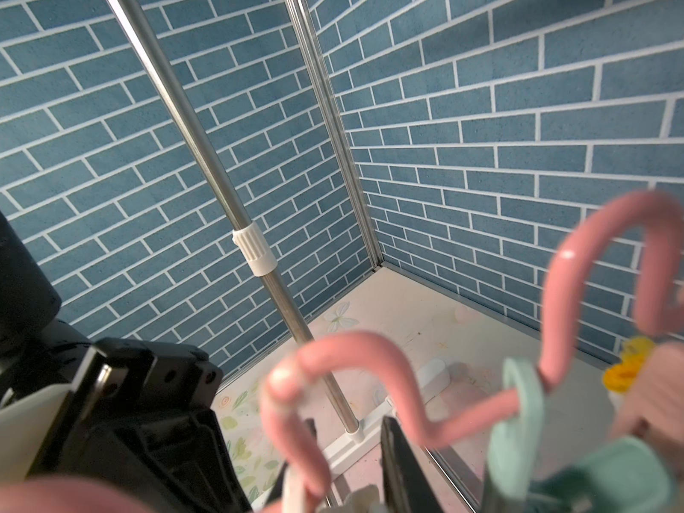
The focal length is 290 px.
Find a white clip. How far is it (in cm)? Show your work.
Pixel: (248, 237)
Edges: (242, 229), (269, 272)
Apparent span = √((269 - 242)² + (272 - 229)²) = 51 px
True span ≈ 5.0 cm
Depth = focal length × true span / apparent span = 290 × 5.0 / 51 = 28.4 cm
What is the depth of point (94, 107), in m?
0.52
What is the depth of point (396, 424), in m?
0.09
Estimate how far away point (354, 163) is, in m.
0.79
